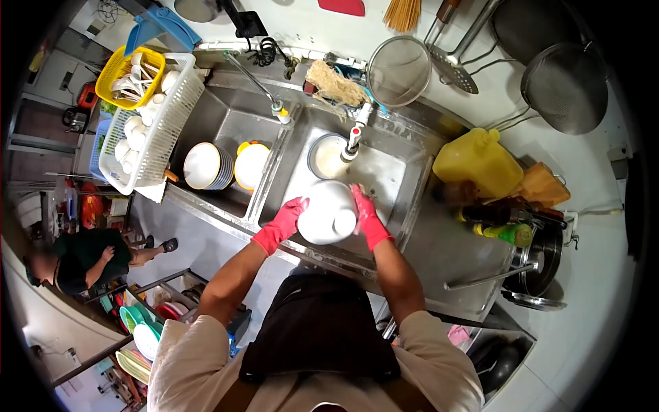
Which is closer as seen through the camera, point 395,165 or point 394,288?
point 394,288

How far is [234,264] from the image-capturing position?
0.43 meters

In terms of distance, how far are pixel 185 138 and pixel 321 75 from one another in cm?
67.8

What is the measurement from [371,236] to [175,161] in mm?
847

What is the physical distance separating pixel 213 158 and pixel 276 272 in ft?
3.14

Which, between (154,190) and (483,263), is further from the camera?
(154,190)

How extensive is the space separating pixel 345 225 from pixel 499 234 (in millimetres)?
480

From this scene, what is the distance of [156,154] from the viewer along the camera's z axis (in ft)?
1.93

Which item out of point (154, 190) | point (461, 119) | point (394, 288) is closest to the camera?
point (394, 288)

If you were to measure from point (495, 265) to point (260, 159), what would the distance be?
1.08 metres

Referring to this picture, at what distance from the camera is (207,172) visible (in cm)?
77.6

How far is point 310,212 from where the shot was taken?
56.8 centimetres

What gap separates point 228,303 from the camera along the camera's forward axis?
1.201 ft

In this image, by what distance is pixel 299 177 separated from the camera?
0.90 meters

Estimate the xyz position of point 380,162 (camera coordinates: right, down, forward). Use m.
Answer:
(0.261, -0.200, 0.889)

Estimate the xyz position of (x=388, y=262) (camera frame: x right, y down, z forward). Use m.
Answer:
(0.165, 0.132, 0.483)

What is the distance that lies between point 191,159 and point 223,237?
0.90 m

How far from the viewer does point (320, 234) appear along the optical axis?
1.933ft

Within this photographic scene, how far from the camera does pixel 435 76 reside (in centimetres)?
40.7

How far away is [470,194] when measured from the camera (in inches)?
18.10

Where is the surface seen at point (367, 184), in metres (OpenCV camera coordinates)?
(0.200, -0.101, 0.886)

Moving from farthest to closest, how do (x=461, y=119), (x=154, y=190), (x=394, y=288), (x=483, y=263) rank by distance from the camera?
1. (x=154, y=190)
2. (x=483, y=263)
3. (x=461, y=119)
4. (x=394, y=288)

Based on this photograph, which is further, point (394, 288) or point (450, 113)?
point (450, 113)
